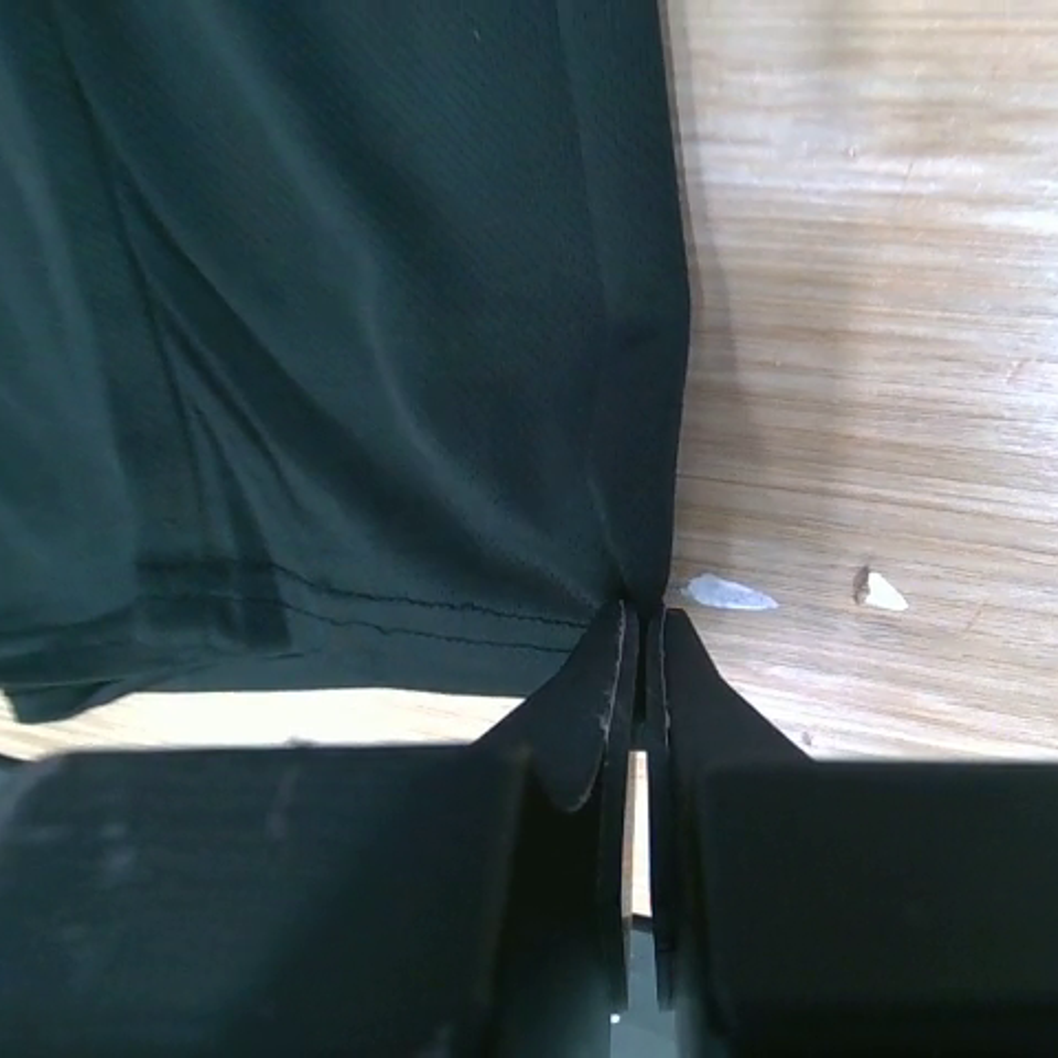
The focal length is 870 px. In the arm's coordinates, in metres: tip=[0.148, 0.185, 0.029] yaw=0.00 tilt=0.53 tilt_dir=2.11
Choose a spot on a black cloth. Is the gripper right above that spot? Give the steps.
Black cloth: pixel (320, 309)
Where the gripper would land: (674, 583)
Offset right in the image ≈ -0.064 m
Offset up in the image ≈ 0.050 m
Image right, in the arm's axes = (cos(yaw), sin(yaw)) = (cos(0.00), sin(0.00)) = (1.000, 0.000)
Image up, in the arm's axes = (-sin(yaw), cos(yaw)) = (0.000, 1.000)
Move = offset right * image right + offset up * image up = -0.064 * (1.000, 0.000) + 0.050 * (0.000, 1.000) = (-0.064, 0.050) m
Goal = tip + move = (0.148, 0.185) + (-0.064, 0.050) = (0.084, 0.235) m
Distance to move = sqrt((-0.064)^2 + 0.050^2) = 0.081 m
Lined up (within 0.02 m)? 0.081 >= 0.02, so no
